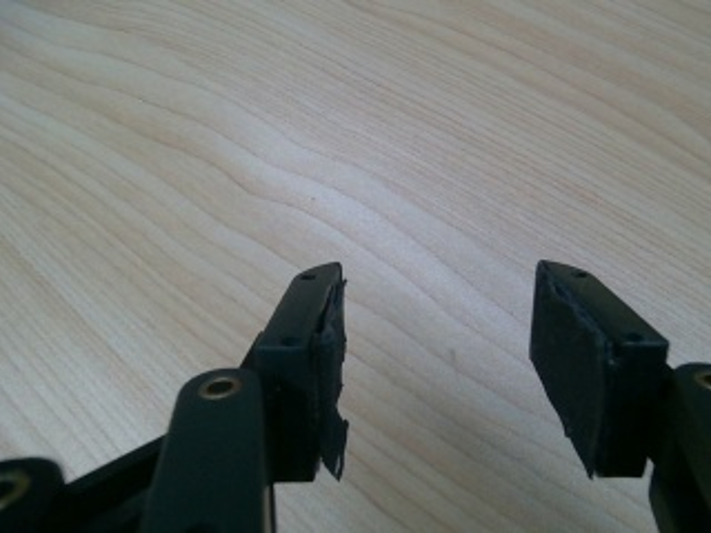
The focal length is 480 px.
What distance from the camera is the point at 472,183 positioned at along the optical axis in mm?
176

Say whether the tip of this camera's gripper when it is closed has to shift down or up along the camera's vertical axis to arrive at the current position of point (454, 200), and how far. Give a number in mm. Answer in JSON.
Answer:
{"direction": "up", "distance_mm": 30}

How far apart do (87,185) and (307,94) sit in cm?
9.2

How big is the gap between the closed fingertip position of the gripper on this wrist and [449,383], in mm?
46

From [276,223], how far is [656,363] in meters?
0.136

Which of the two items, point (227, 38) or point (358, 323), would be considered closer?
point (358, 323)

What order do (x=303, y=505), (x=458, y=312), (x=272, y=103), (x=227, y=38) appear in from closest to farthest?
(x=303, y=505)
(x=458, y=312)
(x=272, y=103)
(x=227, y=38)

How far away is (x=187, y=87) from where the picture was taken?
0.212 m

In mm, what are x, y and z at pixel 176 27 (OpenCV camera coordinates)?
(-82, -110, 230)

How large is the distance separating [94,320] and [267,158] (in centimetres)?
8.3

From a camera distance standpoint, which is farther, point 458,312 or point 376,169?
point 376,169

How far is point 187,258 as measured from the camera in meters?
0.174

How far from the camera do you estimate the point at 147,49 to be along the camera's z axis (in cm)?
22.4

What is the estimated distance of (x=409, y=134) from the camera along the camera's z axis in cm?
18.9

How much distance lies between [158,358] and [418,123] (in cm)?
12.7

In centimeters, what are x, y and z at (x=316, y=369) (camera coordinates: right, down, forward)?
(-0.6, 1.6, 7.4)

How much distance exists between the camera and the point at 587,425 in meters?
0.073

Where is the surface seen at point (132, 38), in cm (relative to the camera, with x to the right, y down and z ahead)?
(-10.1, -10.4, 22.9)

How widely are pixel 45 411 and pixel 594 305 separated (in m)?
0.159

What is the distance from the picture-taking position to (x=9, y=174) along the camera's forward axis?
19.9 cm

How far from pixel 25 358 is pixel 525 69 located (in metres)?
0.213

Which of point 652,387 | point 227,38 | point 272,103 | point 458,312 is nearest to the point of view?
point 652,387

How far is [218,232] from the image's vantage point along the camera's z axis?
0.178 metres

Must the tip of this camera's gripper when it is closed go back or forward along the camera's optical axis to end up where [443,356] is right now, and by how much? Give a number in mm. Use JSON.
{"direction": "forward", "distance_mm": 38}

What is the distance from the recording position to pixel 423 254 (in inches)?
6.52

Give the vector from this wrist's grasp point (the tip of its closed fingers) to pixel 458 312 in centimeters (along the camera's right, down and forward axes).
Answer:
(1.5, 0.8, 4.4)

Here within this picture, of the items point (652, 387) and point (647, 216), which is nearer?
point (652, 387)
